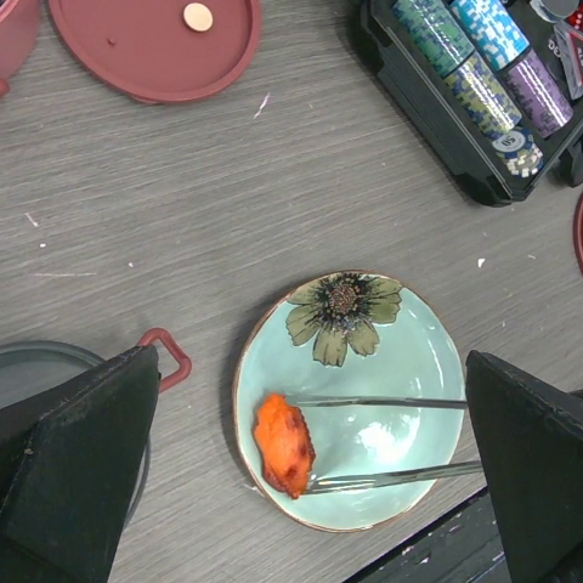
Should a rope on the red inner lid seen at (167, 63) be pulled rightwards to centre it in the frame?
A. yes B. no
A
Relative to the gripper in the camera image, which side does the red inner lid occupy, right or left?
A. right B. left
B
